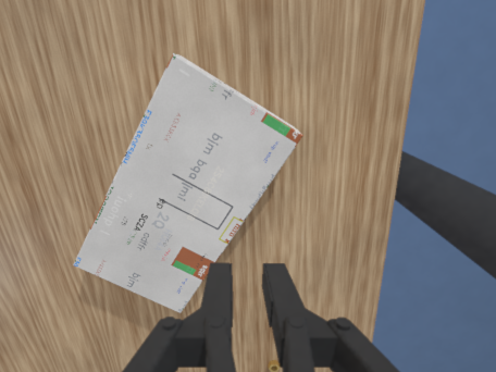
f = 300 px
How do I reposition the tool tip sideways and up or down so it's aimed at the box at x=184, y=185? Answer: 0.036 metres left; 0.023 metres up
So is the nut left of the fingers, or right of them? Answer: right
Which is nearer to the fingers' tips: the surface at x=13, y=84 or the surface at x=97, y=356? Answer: the surface at x=13, y=84
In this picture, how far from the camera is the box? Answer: 0.187 metres
